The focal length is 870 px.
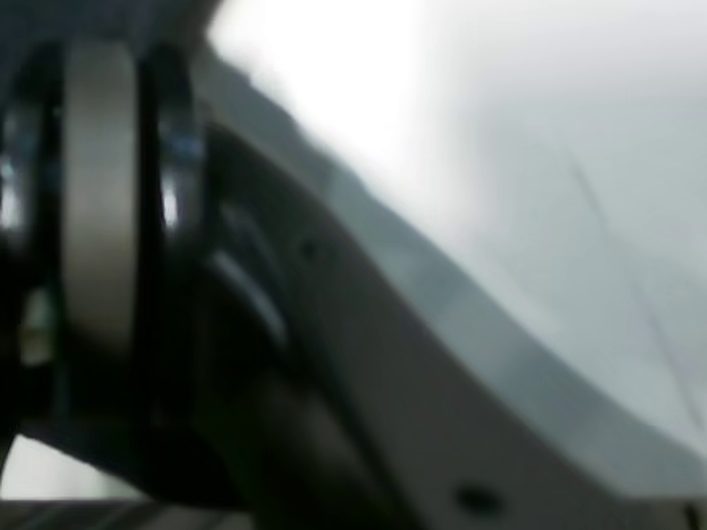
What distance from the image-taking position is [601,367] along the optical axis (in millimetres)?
119

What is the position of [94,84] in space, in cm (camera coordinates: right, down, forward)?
(-2.8, -2.0, 9.2)

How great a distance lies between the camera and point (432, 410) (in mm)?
69

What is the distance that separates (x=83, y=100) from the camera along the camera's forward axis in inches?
3.54

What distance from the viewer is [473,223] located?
0.395 ft

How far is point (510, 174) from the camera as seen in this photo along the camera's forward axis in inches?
4.64

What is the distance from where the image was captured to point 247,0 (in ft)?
0.393

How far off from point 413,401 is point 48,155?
4.6 centimetres

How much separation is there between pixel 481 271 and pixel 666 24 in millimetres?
36

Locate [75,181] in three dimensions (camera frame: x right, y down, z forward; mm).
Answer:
(-28, -9, 86)

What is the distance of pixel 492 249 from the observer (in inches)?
4.75

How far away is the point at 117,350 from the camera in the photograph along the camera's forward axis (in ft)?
0.299

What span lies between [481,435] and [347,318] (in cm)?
1.5

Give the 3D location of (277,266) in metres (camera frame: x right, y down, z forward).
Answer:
(-0.007, 0.000, 0.081)

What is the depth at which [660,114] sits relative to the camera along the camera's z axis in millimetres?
111
